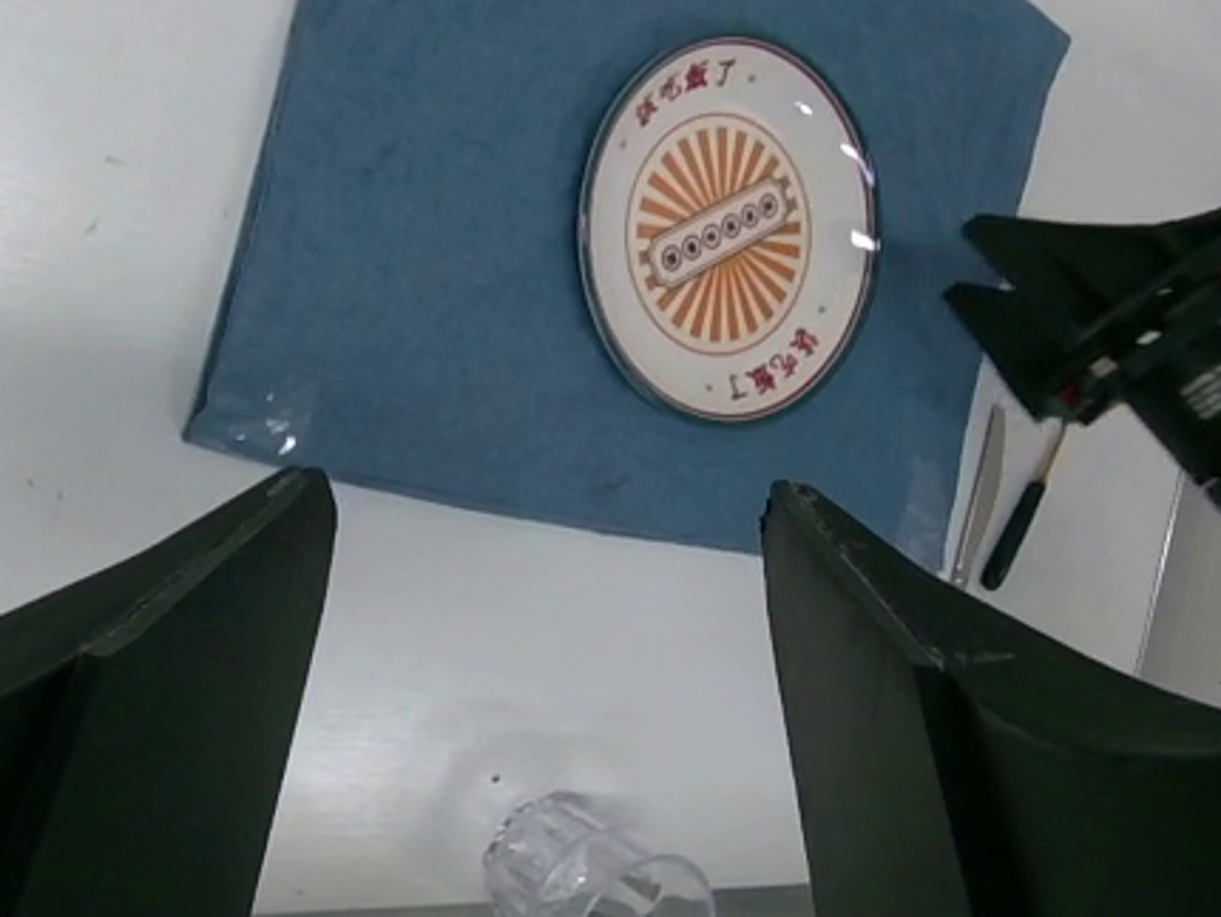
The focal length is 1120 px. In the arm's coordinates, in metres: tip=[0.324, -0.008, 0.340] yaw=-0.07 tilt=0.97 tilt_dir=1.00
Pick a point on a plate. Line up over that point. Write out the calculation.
Plate: pixel (728, 205)
Where the gripper would land: (79, 364)
Offset right in the image ≈ 0.312 m
Offset up in the image ≈ 0.072 m
Image right, in the arm's axes = (cos(yaw), sin(yaw)) = (cos(-0.07), sin(-0.07)) = (0.998, -0.070)
Image up, in the arm's axes = (-sin(yaw), cos(yaw)) = (0.070, 0.998)
Move = offset right · image right + offset up · image up = 0.312 · (0.998, -0.070) + 0.072 · (0.070, 0.998) = (0.316, 0.050) m
New position = tip + move = (0.324, -0.008) + (0.316, 0.050) = (0.640, 0.042) m
Length of the move = √(0.316² + 0.050²) = 0.320 m
Lined up already (within 0.02 m)? 0.320 ≥ 0.02, so no
